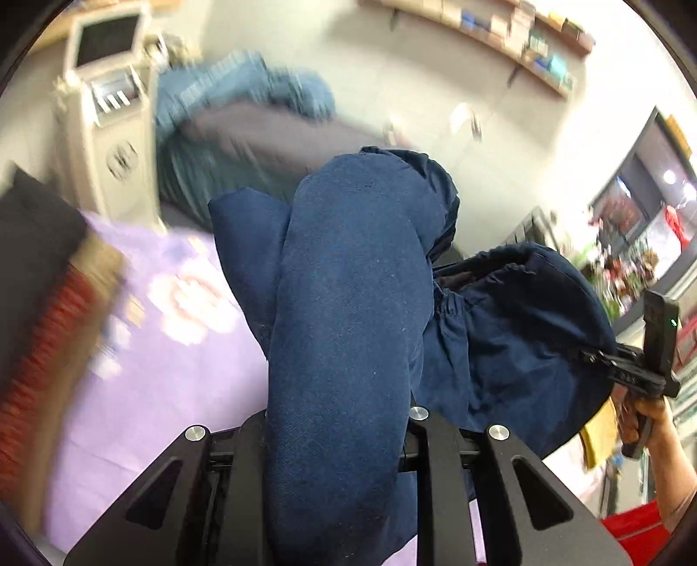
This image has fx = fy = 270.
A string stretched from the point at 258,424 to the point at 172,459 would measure 33 millimetres.
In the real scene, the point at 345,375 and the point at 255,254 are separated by 60 millimetres, point to point.
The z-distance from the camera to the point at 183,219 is 1339 millimetres.
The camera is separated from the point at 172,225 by 1295 millimetres.
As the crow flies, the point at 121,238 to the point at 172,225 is 1102 millimetres.
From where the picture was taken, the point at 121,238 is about 393 millimetres away.
